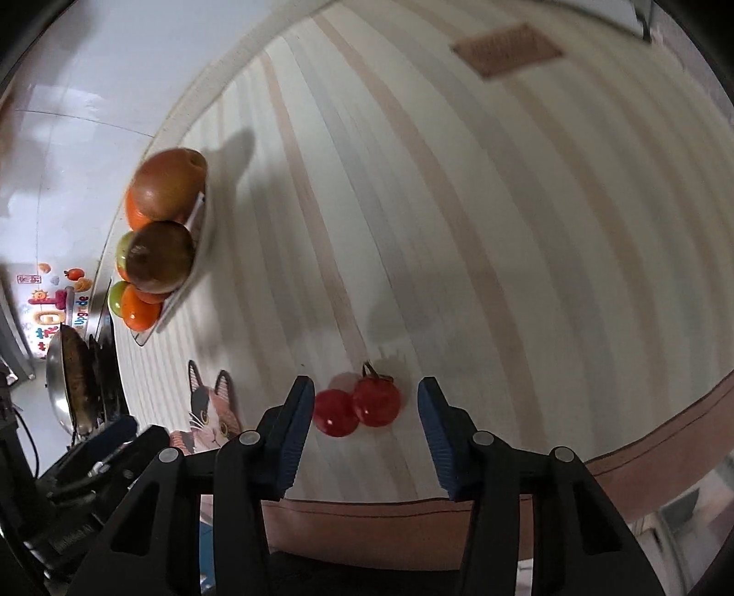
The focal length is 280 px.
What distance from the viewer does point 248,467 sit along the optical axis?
6.1 cm

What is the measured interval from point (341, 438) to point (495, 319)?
0.119m

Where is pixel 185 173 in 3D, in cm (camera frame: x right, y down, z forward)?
(-13.6, -10.6, 16.5)

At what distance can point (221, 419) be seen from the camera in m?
0.237

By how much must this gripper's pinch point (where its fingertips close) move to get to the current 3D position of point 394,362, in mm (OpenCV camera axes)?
(15, -9, 25)

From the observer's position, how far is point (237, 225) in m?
0.219

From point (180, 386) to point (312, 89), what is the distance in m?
0.343

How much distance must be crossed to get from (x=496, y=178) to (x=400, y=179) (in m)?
0.054

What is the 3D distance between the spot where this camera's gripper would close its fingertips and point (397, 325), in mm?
41

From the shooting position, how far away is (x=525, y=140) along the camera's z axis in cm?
11.5

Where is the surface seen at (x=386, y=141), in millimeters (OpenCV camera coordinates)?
(14, -106, 153)

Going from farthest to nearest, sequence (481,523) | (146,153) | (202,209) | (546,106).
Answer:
1. (146,153)
2. (202,209)
3. (546,106)
4. (481,523)

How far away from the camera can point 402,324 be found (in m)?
0.151

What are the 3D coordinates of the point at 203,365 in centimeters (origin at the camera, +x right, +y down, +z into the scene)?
(-16.1, 5.3, 24.8)

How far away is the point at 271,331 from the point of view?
19.8 cm

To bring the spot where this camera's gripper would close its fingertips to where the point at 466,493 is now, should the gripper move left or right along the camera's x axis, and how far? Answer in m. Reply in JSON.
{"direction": "right", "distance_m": 0.026}

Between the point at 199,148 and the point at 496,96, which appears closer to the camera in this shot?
the point at 496,96

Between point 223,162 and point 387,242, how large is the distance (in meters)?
0.212

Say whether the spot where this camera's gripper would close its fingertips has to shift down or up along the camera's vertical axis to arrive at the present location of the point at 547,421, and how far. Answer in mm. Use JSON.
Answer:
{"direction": "down", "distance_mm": 19}

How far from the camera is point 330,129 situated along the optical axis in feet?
0.568

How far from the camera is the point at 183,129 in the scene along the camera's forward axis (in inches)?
11.37

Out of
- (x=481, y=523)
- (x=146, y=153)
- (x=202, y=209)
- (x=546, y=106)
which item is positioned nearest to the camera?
(x=481, y=523)

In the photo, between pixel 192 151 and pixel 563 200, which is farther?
pixel 192 151

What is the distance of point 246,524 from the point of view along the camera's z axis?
4.2 centimetres

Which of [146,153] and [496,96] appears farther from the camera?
[146,153]

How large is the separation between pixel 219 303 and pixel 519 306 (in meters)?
0.231

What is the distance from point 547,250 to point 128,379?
677 mm
